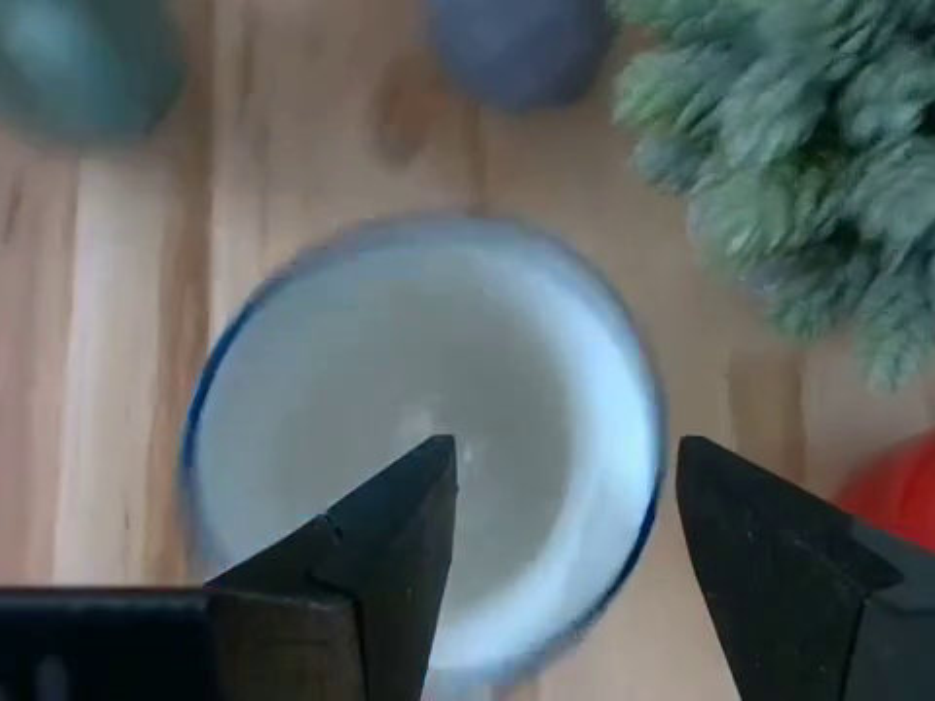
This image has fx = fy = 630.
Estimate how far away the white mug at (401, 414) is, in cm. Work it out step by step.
Physical size ~ 8.5 cm
Endpoints: (225, 334), (650, 529)
Apparent size = sqrt((650 - 225)**2 + (529 - 334)**2) = 468 px
Distance from the camera = focal length * physical size / apparent size = 630 * 8.5 / 468 = 11.4 cm
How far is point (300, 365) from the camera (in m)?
0.114
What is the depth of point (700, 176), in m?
0.163
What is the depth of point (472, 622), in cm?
11.1
